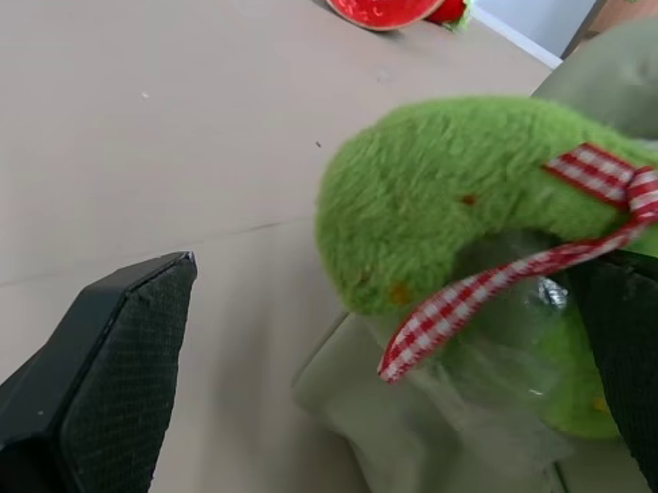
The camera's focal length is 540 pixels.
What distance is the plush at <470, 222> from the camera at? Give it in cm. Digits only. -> 8.7
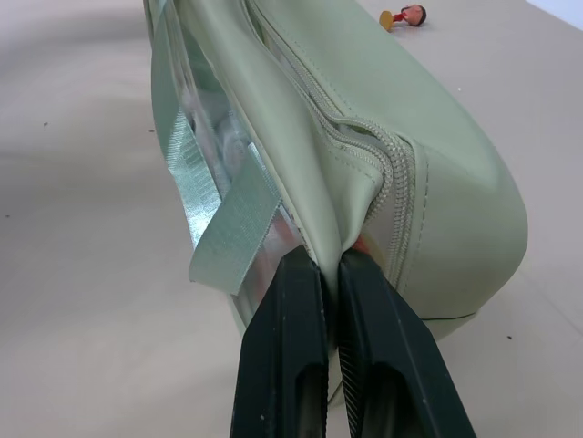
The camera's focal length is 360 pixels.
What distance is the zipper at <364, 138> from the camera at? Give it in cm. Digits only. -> 9.8
